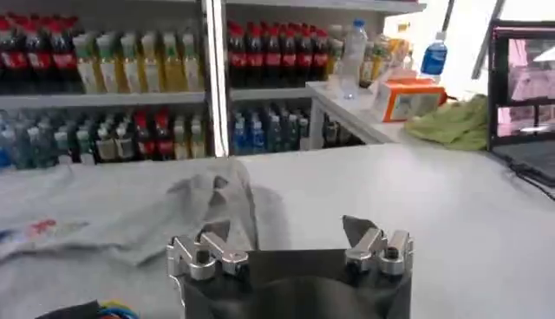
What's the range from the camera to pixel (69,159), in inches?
It's 44.0 in away.
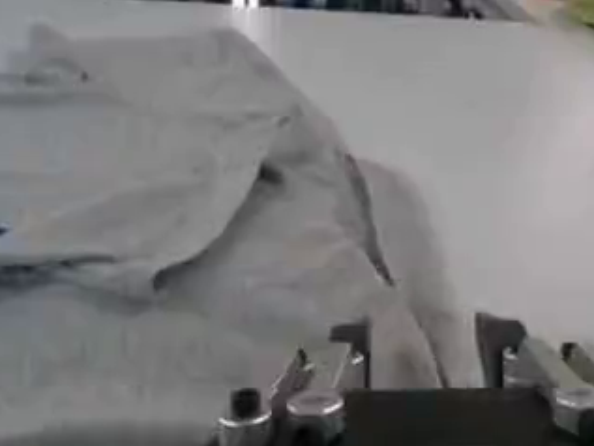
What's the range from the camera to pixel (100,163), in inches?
It's 15.8 in away.
